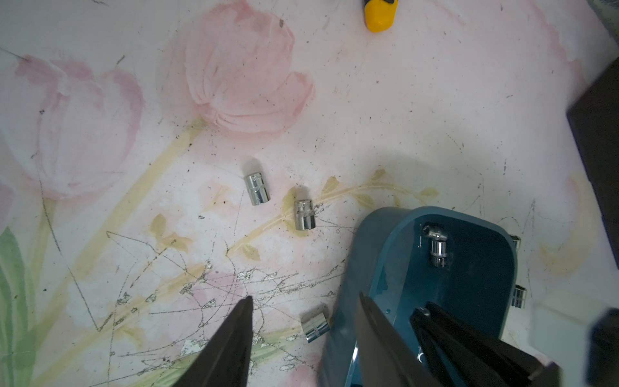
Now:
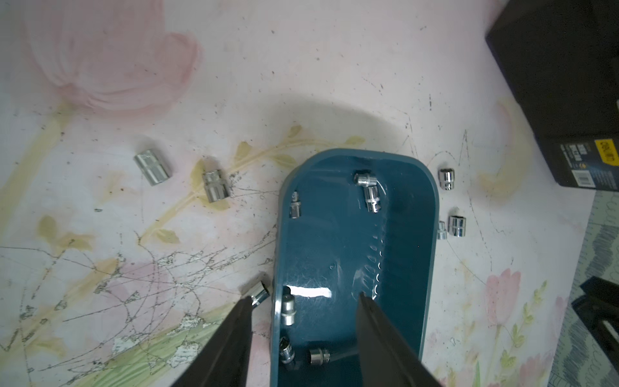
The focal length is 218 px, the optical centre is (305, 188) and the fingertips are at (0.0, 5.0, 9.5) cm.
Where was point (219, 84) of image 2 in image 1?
[323, 122]
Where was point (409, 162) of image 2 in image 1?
[495, 230]
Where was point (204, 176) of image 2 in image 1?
[297, 204]
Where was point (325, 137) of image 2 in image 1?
[403, 184]
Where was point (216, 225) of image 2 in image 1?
[294, 250]
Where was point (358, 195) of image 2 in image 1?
[424, 245]
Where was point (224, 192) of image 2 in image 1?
[311, 223]
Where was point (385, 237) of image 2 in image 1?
[443, 292]
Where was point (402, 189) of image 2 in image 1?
[472, 250]
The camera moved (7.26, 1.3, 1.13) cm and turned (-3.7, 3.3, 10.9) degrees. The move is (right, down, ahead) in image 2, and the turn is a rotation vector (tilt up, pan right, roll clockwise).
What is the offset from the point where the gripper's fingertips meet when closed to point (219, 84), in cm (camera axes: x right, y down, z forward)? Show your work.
Match in image 1: (323, 122)
Lens distortion: small
Without the rotation = (323, 122) rotated by (3.7, -3.3, -10.9) degrees = (296, 105)
Shift in x = 296 - 219 = 77 px
Pixels from centre = 296 - 305 = -9 px
Depth = (focal length * move right - pixels from centre * move ahead) / shift = (218 * 7.26 - (-9) * 1.13) / 77 = (1582.68 - (-10.17)) / 77 = 1592.85 / 77 = 20.7 cm
Right of the camera: about -8.1 cm
Down from the camera: about -9.2 cm
From the fingertips = (right, down, depth) - fingertips = (-8.1, -9.2, 20.7) - (0.0, 5.0, 9.5) = (-8.1, -14.2, 11.2) cm
If I closed now, would that point be between the fingertips? no
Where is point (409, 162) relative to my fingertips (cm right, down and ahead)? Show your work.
Match in image 1: (495, 230)
Lens distortion: small
Without the rotation = (495, 230) rotated by (3.7, -3.3, -10.9) degrees = (476, 181)
Shift in x = 476 - 409 = 67 px
Pixels from centre = 476 - 305 = 171 px
Depth = (focal length * move right - pixels from centre * move ahead) / shift = (218 * 7.26 - 171 * 1.13) / 67 = (1582.68 - 193.23) / 67 = 1389.45 / 67 = 20.7 cm
Right of the camera: about 10.0 cm
Down from the camera: about -2.3 cm
From the fingertips = (right, down, depth) - fingertips = (10.0, -2.3, 20.7) - (0.0, 5.0, 9.5) = (10.0, -7.3, 11.2) cm
If I closed now, would that point be between the fingertips? no
